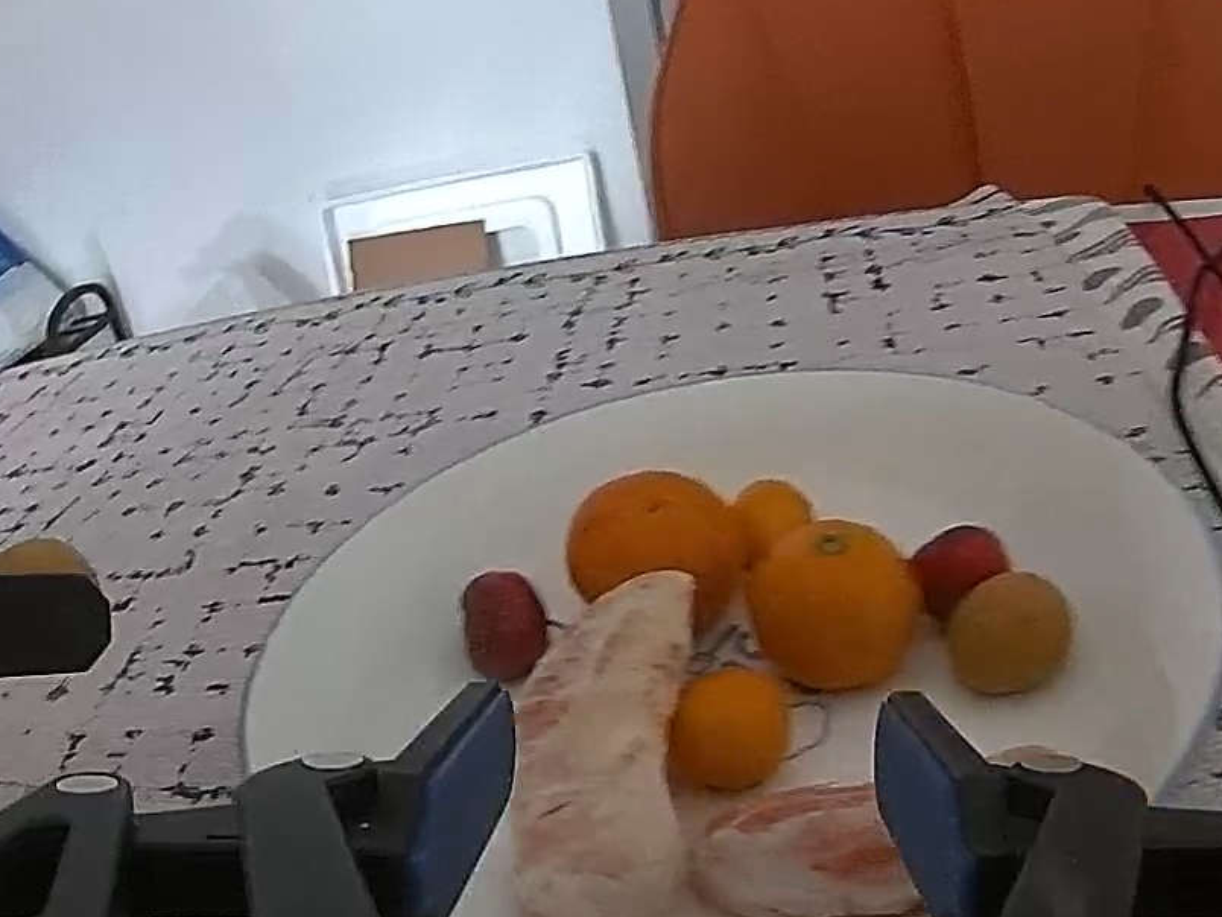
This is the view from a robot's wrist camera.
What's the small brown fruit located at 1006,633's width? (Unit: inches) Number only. 1.1
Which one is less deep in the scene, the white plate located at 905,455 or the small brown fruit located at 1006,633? small brown fruit
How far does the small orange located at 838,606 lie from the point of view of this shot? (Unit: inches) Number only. 9.2
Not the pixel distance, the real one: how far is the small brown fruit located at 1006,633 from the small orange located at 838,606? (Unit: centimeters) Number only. 3.6
